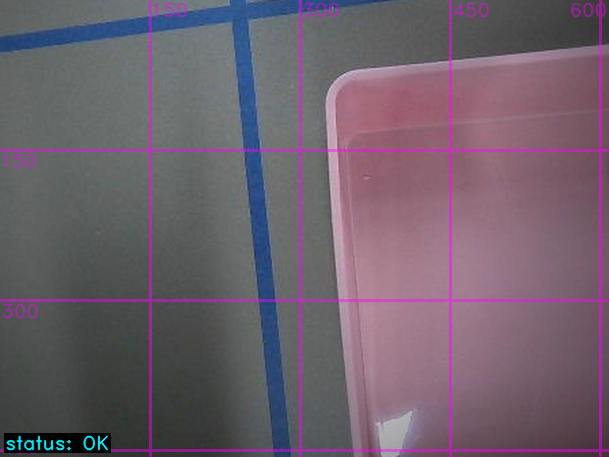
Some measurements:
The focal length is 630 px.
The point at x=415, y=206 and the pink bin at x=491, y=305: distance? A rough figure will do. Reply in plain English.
The straight-line distance between the point at x=415, y=206 and the pink bin at x=491, y=305 is 0.07 meters.
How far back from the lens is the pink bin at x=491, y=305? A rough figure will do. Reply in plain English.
The camera depth at the pink bin at x=491, y=305 is 0.37 meters.
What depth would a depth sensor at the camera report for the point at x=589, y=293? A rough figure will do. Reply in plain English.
The camera is separated from the point at x=589, y=293 by 0.37 meters.
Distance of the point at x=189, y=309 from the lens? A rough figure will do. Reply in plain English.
The camera sees the point at x=189, y=309 at a depth of 0.38 meters.
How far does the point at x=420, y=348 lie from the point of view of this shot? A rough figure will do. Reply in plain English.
The distance between the lens and the point at x=420, y=348 is 0.37 meters.
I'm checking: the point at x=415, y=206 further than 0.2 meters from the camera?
Yes.
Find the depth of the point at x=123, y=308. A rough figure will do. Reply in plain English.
Measured from the camera, the point at x=123, y=308 is 0.38 meters away.
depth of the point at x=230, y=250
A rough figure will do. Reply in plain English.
Along the camera's viewing axis, the point at x=230, y=250 is 0.38 meters out.
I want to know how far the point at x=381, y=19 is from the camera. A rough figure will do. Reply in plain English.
From where the picture was taken, the point at x=381, y=19 is about 0.38 meters away.
